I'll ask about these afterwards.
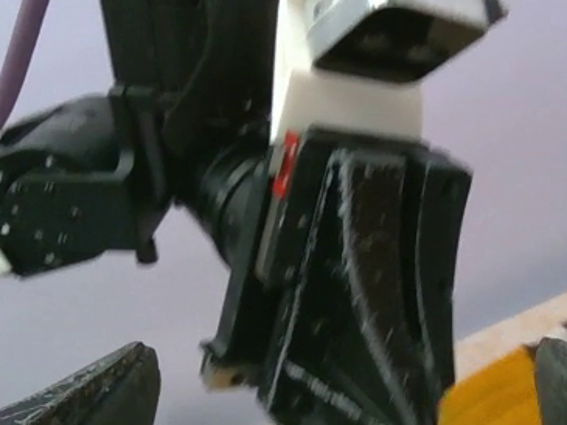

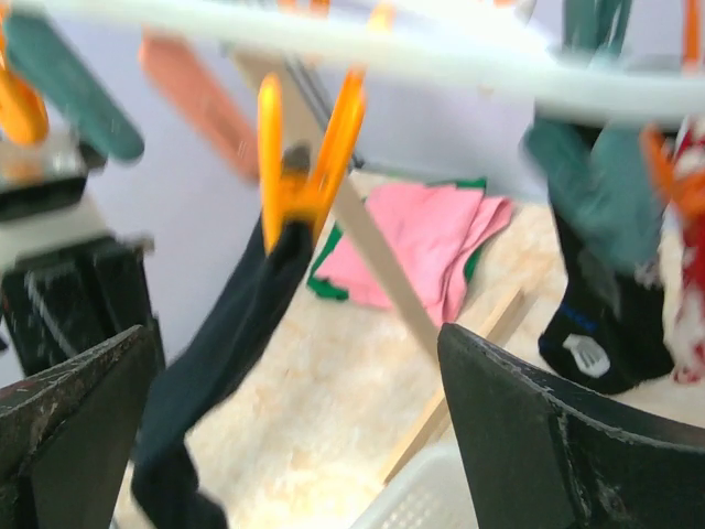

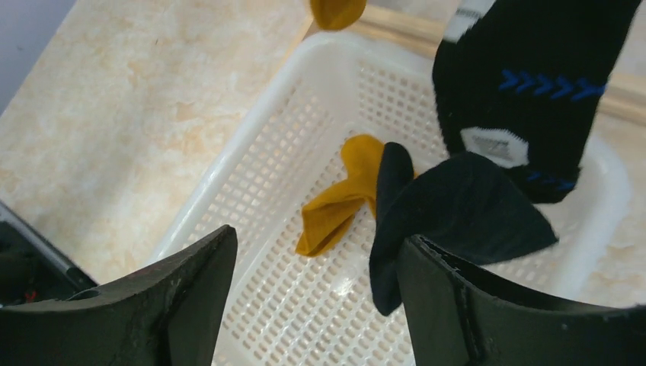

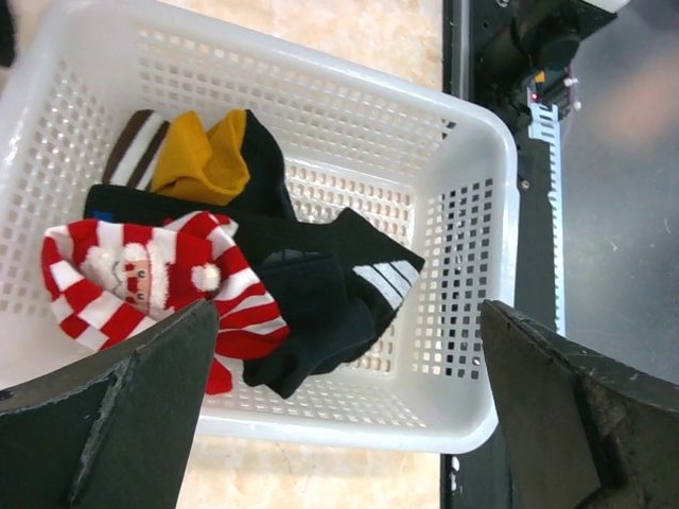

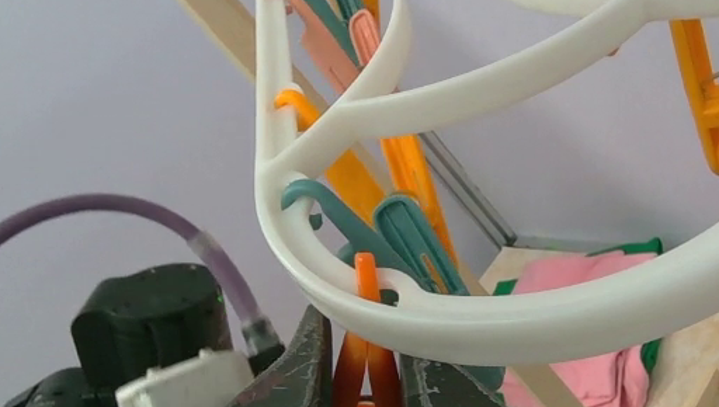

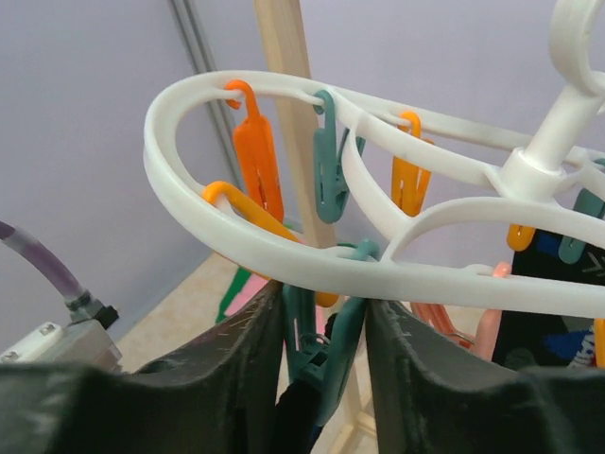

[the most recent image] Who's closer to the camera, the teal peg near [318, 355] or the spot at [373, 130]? The teal peg near [318, 355].
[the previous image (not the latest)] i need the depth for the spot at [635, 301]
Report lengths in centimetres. 9.5 cm.
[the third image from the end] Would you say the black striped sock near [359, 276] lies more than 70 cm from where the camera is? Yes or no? No.
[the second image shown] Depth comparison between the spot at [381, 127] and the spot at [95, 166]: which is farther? The spot at [381, 127].
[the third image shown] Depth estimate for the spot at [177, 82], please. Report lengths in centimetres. 45.2 cm.
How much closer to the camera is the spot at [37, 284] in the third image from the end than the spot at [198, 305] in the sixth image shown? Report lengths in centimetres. 46.8 cm.
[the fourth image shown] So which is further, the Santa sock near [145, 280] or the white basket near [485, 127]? The white basket.
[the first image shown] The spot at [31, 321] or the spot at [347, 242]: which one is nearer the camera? The spot at [347, 242].
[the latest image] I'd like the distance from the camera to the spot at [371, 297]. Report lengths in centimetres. 11.8 cm.
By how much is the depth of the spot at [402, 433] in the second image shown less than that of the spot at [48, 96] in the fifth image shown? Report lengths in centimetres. 19.8 cm.
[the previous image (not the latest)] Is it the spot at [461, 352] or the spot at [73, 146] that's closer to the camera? The spot at [461, 352].
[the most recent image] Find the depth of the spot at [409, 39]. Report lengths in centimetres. 50.9 cm.
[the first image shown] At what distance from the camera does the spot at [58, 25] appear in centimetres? 66.2 cm.
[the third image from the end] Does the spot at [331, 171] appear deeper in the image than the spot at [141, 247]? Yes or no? Yes.
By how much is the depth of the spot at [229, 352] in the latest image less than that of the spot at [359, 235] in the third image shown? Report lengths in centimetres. 25.1 cm.
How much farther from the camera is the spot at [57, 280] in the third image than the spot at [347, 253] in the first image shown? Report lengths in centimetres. 21.4 cm.
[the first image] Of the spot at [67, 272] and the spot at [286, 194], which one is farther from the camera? The spot at [67, 272].
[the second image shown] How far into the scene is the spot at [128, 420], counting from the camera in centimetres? 11.9 cm.
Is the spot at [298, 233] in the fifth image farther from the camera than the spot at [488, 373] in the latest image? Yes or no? Yes.
